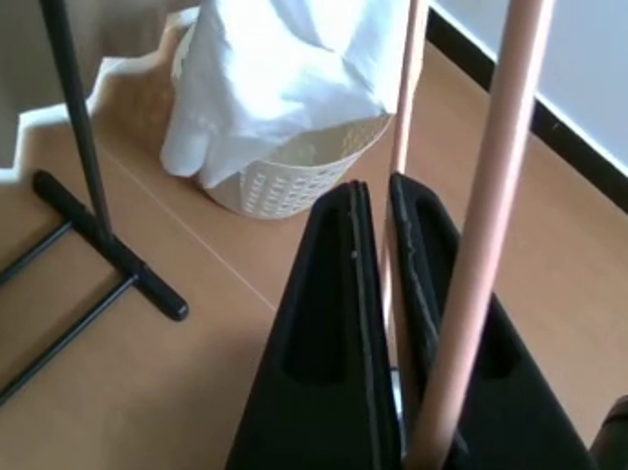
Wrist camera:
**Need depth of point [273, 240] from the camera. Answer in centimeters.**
125.3

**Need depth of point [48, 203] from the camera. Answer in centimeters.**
118.0

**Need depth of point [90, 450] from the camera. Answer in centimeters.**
103.5

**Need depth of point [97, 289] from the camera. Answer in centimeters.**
113.7

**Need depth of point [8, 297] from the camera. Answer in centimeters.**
110.3

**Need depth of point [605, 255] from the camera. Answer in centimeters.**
138.3

